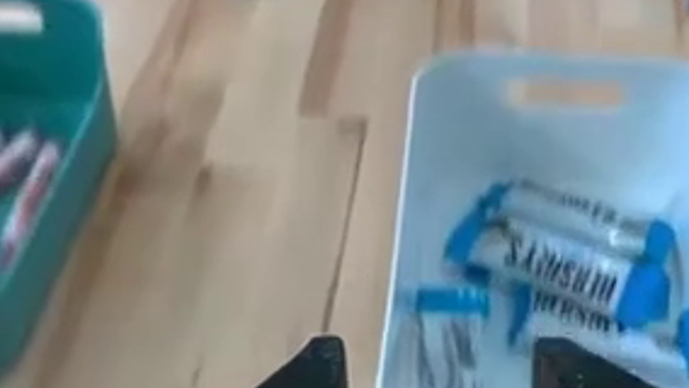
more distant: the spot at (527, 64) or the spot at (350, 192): The spot at (350, 192).
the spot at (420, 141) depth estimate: 35.8 centimetres.
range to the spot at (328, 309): 37.3 centimetres.
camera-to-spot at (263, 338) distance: 36.6 centimetres.
